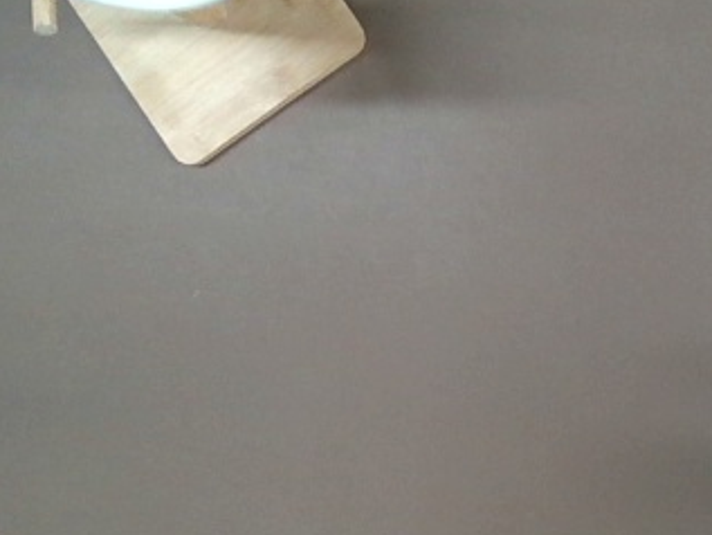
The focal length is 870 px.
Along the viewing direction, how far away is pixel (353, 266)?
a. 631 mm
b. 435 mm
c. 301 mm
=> a. 631 mm
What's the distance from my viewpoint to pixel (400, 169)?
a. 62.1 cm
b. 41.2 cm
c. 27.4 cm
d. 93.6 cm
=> a. 62.1 cm
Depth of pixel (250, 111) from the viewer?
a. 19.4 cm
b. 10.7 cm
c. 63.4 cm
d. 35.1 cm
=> c. 63.4 cm
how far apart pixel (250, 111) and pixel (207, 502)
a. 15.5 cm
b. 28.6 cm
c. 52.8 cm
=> b. 28.6 cm
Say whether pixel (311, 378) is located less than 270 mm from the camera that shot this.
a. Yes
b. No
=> b. No
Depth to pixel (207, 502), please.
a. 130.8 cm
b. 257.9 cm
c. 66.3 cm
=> c. 66.3 cm
